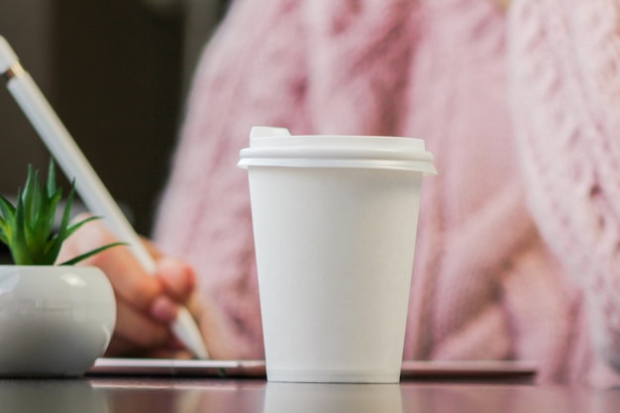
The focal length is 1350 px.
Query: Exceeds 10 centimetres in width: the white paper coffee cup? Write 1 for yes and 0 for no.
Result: 0
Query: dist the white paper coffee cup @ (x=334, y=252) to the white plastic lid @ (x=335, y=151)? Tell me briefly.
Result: Somewhere around 4.4 centimetres.
